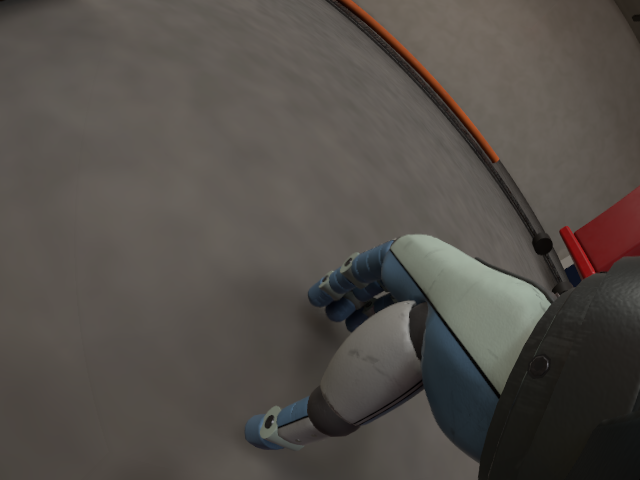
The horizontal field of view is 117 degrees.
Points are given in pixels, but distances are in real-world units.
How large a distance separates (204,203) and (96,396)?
0.413ft

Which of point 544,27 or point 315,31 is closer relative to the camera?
point 315,31

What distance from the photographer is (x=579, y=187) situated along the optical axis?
536.3 centimetres

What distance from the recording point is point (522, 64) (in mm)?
4598

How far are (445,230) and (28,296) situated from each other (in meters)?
0.49

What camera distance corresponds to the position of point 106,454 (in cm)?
8.1

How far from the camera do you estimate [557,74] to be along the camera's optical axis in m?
4.39

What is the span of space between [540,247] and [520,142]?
5426 mm

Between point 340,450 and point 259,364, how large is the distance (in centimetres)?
7.0

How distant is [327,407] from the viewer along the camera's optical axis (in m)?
0.08

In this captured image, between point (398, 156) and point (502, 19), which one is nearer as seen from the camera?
point (398, 156)

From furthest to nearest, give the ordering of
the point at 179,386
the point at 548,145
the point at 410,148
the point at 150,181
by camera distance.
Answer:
the point at 548,145 → the point at 410,148 → the point at 150,181 → the point at 179,386

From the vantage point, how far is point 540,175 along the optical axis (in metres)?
5.63

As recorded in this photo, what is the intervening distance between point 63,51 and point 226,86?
158 mm

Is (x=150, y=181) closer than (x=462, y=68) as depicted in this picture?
Yes

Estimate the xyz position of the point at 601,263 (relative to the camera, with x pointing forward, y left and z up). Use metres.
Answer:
(1.036, -1.309, -0.109)

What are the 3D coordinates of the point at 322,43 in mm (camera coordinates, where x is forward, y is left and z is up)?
(633, -6, 459)

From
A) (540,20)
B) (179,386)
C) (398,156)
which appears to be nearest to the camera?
(179,386)

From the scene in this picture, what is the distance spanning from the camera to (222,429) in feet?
0.39

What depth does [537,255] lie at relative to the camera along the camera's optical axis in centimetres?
150.4

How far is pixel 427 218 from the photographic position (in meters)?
0.43

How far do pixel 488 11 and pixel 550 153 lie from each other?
127.34 inches

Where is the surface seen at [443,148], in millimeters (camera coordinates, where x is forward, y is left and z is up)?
(877, -377, 279)
